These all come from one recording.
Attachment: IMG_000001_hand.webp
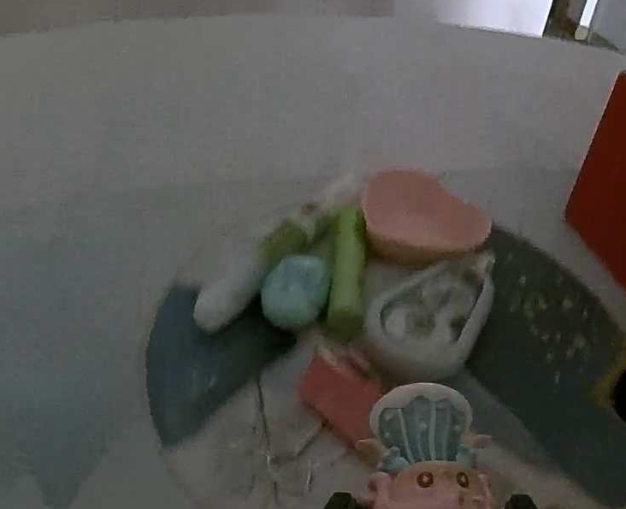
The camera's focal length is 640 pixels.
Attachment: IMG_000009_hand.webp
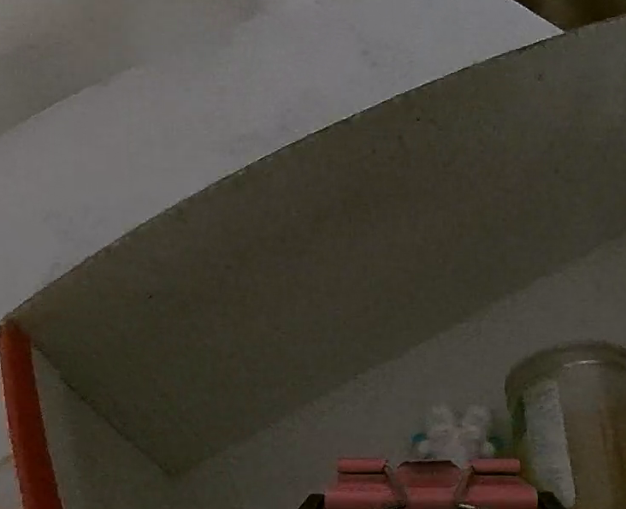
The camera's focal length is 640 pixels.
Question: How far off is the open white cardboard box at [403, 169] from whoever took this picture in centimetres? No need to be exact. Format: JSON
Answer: {"value_cm": 19}

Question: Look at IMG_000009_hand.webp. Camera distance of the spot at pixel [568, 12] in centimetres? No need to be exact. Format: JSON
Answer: {"value_cm": 178}

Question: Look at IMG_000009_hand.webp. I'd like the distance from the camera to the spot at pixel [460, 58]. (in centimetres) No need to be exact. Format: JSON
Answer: {"value_cm": 37}

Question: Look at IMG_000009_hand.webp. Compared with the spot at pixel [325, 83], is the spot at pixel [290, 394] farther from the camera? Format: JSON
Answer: {"value": false}

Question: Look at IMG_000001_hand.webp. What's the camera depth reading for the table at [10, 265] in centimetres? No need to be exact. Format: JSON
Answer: {"value_cm": 30}

